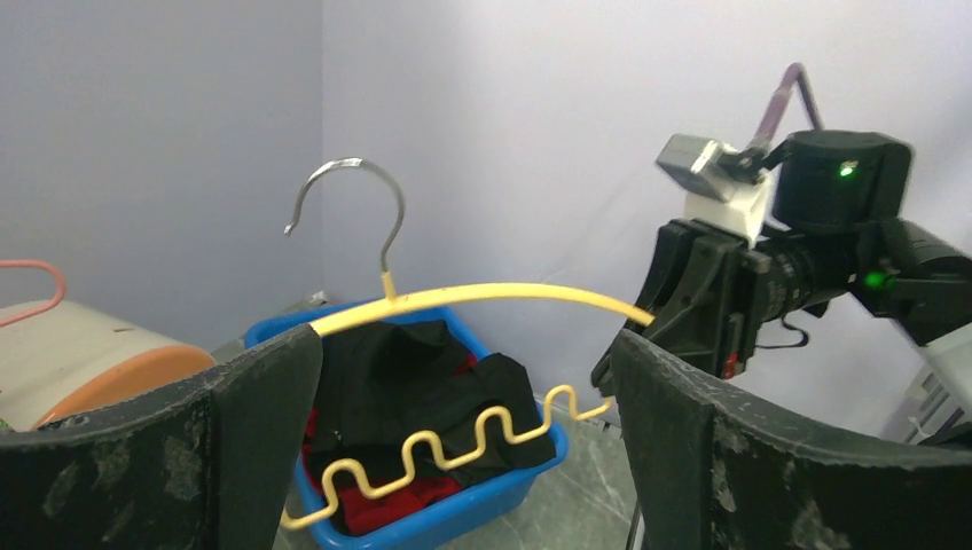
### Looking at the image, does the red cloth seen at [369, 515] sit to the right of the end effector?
Nope

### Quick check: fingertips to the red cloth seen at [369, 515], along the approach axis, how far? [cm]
4.1 cm

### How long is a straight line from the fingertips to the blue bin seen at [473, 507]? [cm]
43.6 cm

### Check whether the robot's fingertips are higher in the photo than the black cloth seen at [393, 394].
Yep

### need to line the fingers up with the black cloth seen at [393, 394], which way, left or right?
Left

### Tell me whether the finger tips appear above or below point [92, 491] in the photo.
Above

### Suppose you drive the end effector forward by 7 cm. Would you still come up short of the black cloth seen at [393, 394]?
Yep

